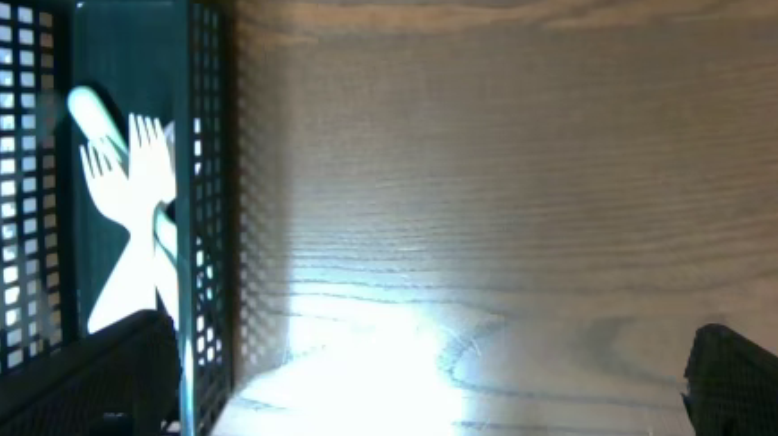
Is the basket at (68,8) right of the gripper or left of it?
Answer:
left
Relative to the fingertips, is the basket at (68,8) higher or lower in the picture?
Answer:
higher
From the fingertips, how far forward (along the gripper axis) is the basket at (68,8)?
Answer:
28.9 cm
